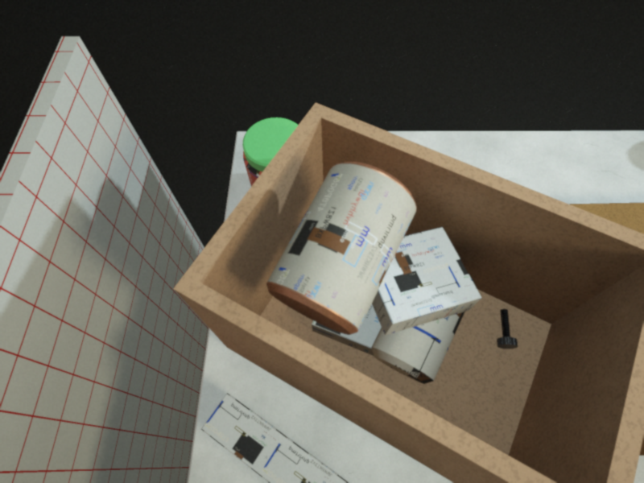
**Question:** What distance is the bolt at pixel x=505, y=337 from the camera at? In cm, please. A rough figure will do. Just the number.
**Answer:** 43

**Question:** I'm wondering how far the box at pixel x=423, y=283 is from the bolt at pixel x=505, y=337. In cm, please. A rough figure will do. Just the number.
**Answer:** 14

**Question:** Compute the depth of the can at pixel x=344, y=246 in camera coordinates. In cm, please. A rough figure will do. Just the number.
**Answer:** 28

